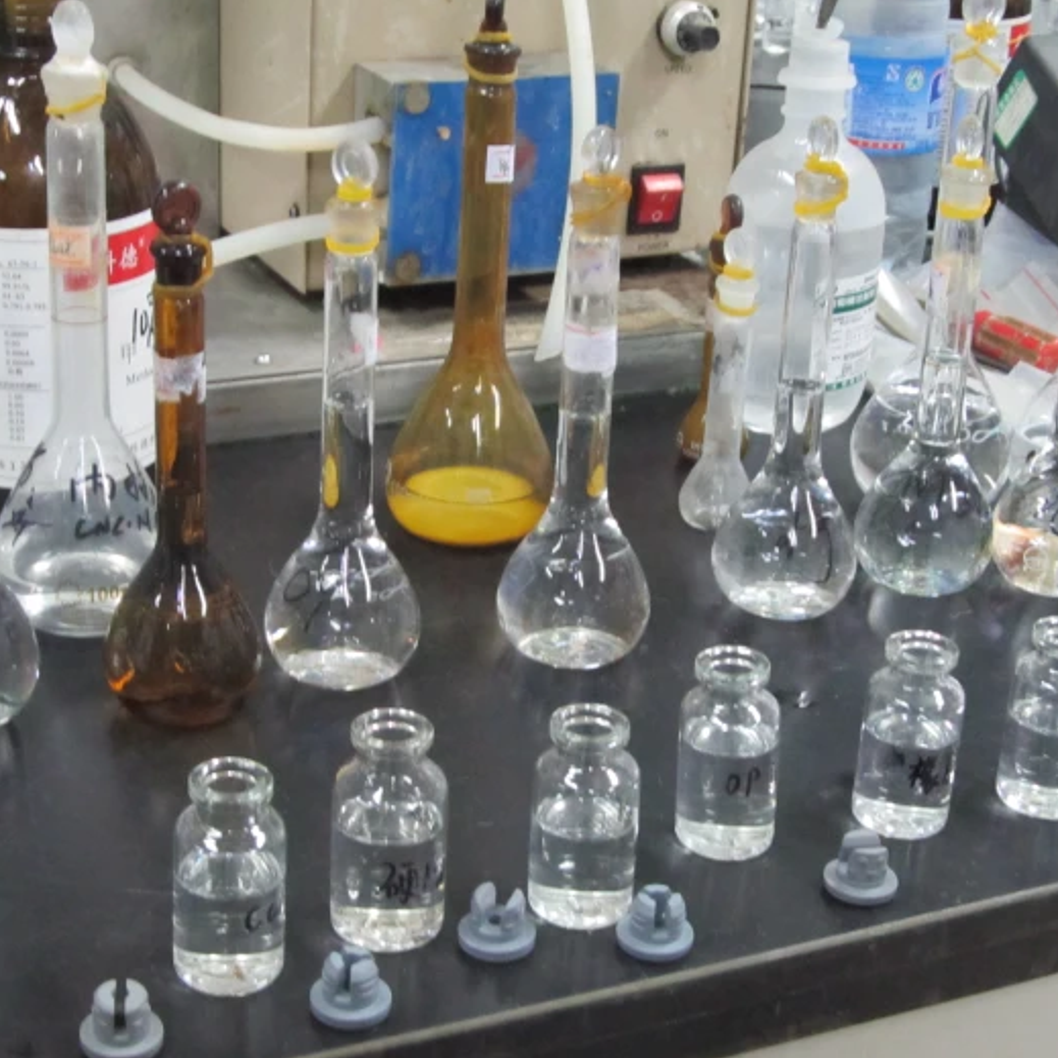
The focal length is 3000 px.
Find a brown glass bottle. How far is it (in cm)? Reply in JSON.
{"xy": [182, 582], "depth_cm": 74.7}
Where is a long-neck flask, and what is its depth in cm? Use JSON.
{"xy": [82, 445], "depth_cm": 79.6}
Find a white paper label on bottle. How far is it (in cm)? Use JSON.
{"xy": [31, 343], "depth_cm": 82.3}
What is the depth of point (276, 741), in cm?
75.2
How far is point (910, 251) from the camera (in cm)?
109.9
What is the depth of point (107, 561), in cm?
80.7
